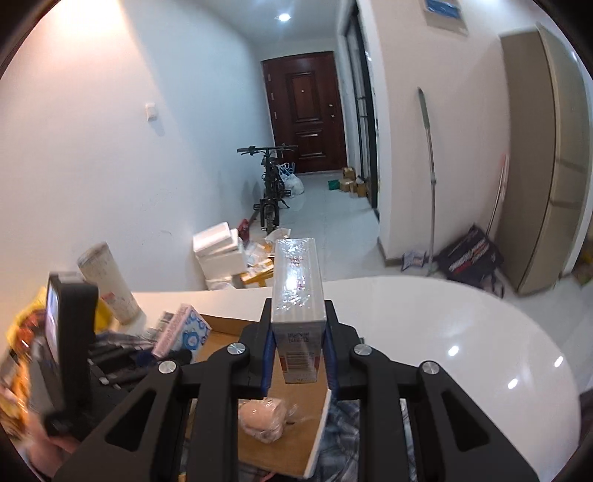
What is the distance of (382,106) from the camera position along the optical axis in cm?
109.2

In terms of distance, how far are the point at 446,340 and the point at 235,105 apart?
8.545ft

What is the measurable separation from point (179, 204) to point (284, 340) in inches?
54.67

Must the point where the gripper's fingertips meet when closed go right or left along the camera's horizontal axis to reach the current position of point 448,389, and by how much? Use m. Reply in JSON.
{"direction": "right", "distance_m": 0.049}

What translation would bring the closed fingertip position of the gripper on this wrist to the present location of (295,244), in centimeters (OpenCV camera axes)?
(-0.1, -3.8, -0.1)

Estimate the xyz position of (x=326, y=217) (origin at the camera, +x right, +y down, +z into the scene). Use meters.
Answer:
(0.329, -0.330, 2.415)

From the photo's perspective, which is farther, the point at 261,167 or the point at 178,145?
the point at 261,167

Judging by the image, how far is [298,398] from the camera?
0.766 ft

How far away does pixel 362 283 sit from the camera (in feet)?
1.358

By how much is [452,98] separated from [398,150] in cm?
52.2

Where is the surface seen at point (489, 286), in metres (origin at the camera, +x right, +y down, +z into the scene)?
(1.282, 0.252, 1.085)

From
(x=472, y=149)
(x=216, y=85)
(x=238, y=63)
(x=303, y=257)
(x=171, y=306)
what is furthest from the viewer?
(x=238, y=63)

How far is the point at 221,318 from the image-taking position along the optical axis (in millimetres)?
324

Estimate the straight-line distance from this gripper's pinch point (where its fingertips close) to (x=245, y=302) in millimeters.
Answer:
309

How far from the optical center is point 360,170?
289.6 cm

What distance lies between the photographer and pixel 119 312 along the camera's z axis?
1.178ft

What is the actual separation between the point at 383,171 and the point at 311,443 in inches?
59.49

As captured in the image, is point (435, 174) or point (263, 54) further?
point (263, 54)

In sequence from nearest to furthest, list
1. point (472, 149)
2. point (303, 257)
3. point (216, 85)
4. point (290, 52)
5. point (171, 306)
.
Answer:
1. point (303, 257)
2. point (171, 306)
3. point (472, 149)
4. point (216, 85)
5. point (290, 52)

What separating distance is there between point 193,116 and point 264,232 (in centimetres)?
122.7

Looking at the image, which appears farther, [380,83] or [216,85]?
[216,85]

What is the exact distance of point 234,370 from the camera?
0.072 metres

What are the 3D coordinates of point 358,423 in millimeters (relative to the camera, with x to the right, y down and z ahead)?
(67, 189, 185)

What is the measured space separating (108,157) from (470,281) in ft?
6.955

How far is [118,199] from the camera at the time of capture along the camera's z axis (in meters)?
0.777

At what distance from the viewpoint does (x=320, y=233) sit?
2125 mm

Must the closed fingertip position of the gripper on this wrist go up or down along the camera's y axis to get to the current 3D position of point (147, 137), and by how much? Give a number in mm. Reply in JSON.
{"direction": "up", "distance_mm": 624}
